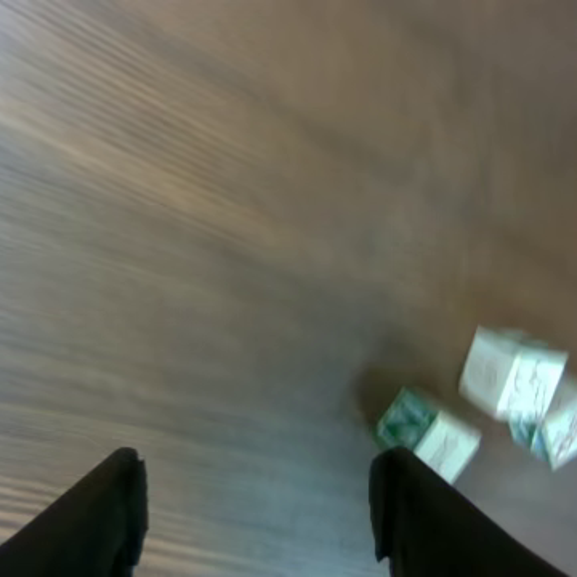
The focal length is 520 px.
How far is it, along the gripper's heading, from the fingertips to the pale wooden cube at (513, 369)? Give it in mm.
Roughly 120 mm.
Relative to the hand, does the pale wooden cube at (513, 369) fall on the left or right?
Right!
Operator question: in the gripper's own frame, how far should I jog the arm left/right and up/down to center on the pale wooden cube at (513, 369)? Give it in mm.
109 mm to the right, 60 mm down.
